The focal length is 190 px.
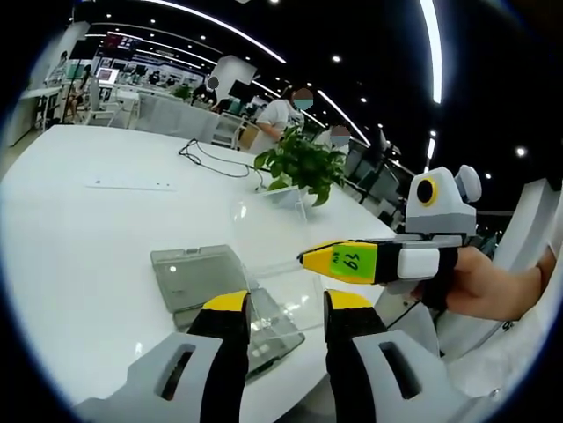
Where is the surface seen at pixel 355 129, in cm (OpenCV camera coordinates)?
(212.8, -246.4, 494.8)

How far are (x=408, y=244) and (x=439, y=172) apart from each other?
0.089 meters

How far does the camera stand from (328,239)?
0.693 meters

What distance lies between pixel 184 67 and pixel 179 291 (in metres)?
6.856

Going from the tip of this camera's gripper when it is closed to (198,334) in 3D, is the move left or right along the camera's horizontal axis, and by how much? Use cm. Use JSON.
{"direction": "left", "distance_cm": 4.0}

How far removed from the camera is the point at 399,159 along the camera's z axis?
471.6cm

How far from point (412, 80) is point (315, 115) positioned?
3244 mm

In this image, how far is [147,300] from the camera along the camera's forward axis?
0.638ft

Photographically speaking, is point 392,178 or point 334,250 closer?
point 334,250

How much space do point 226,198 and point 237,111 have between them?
3.474 metres

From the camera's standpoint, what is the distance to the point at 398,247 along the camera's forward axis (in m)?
0.103

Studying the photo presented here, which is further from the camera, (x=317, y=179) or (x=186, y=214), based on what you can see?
(x=317, y=179)

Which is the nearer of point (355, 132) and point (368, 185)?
point (368, 185)

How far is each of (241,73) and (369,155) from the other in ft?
15.422

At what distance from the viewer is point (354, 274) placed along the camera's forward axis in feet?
0.347

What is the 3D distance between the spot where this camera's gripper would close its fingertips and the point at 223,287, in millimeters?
200

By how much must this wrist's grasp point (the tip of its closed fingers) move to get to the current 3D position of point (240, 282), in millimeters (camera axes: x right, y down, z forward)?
(-82, 67, 185)

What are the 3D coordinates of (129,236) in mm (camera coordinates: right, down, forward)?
(-300, 50, 261)

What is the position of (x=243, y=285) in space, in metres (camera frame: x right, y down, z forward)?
(-0.073, 0.129, 0.294)

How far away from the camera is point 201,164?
722 mm

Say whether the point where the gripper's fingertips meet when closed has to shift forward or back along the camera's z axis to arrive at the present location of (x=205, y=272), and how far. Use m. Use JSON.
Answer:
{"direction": "forward", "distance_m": 0.167}

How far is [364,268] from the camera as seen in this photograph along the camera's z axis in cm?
10.5

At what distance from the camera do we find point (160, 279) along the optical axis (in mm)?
215

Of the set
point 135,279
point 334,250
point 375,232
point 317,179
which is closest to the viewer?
point 334,250

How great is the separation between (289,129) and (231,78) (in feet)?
17.294

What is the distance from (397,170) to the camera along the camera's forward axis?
466.7cm

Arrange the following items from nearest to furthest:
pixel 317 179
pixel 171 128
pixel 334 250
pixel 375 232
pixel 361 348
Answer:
1. pixel 361 348
2. pixel 334 250
3. pixel 317 179
4. pixel 171 128
5. pixel 375 232
